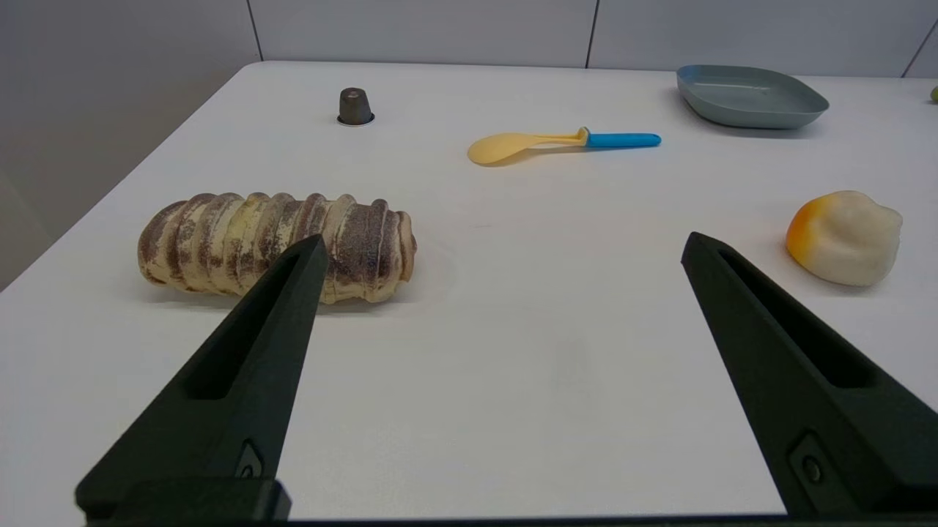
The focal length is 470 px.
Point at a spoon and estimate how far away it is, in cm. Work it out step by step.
Position in the image: (500, 145)
Edge pixels: (468, 151), (637, 133)
Span in pixels = sqrt((637 - 468)^2 + (151 - 133)^2) = 170 px
Actual span ≈ 15.4 cm
Distance from the camera = focal length * actual span / span in pixels = 470 * 15.4 / 170 = 42.6 cm
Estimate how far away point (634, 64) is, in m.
0.58
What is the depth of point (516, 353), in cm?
24.2
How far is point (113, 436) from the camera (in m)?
0.20
